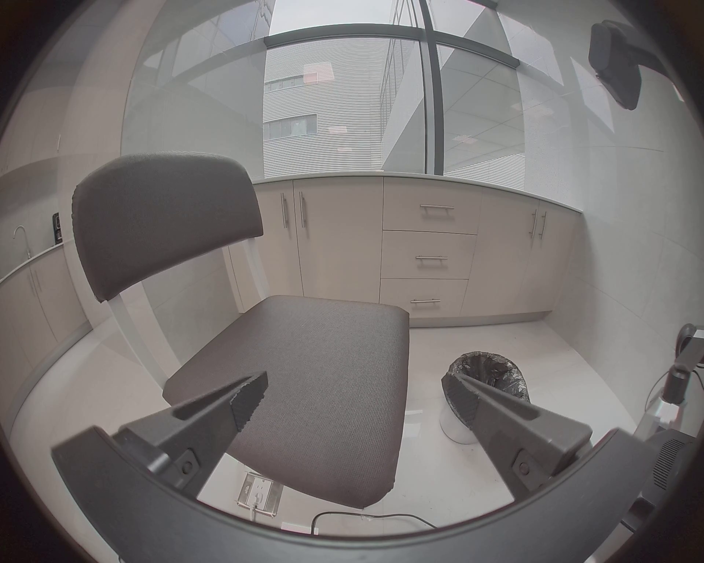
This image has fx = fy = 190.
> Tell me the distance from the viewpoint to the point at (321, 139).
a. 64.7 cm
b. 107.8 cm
b. 107.8 cm
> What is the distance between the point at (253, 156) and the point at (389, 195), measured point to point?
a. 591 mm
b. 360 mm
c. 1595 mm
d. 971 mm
d. 971 mm
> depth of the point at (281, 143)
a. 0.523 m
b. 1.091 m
b. 1.091 m
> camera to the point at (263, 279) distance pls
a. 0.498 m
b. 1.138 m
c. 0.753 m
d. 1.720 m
a. 0.498 m
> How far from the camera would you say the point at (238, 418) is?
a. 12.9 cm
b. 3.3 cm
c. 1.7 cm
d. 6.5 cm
d. 6.5 cm
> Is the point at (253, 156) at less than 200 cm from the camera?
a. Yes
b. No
a. Yes
